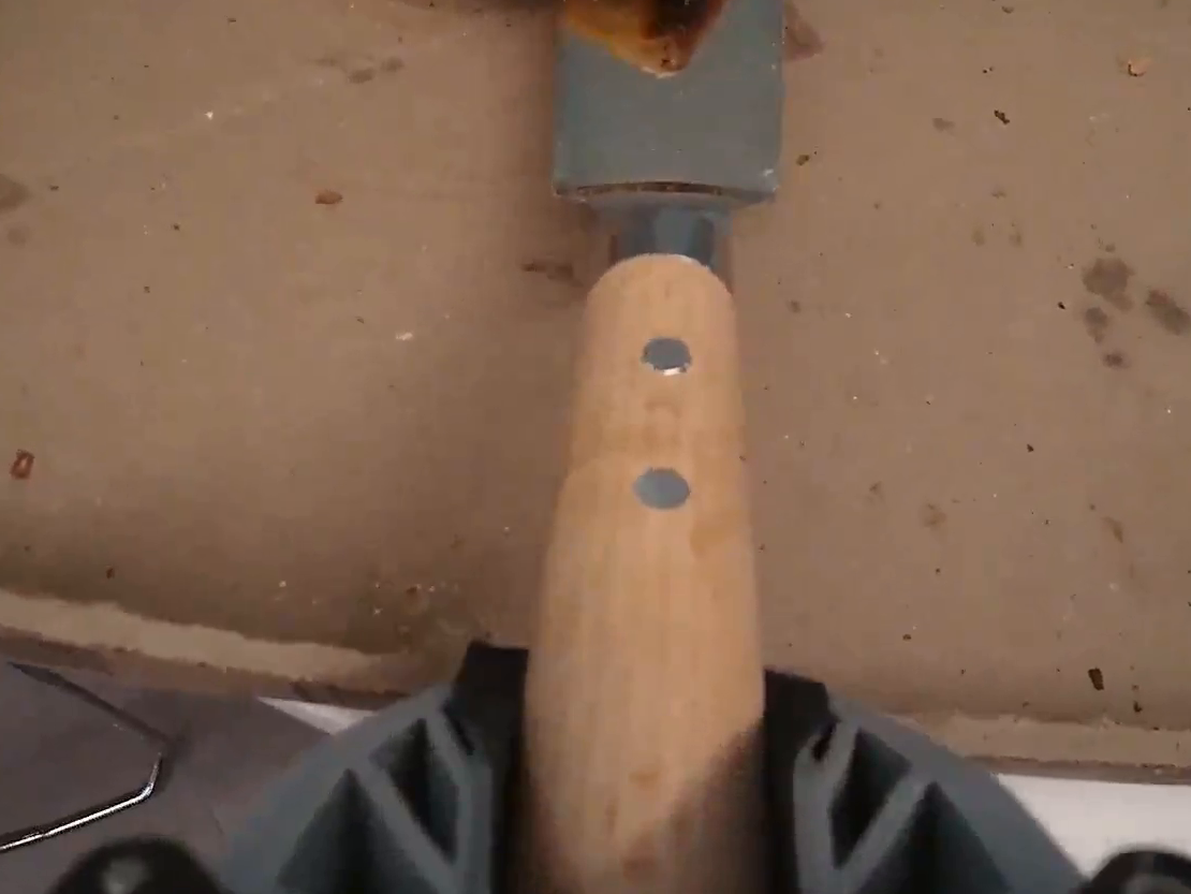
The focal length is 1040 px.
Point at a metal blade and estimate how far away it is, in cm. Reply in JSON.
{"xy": [641, 129], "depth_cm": 20.2}
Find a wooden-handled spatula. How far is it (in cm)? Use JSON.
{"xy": [641, 853], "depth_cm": 8.8}
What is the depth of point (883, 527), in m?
0.216
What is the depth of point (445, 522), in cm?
19.7
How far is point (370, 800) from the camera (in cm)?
8.6
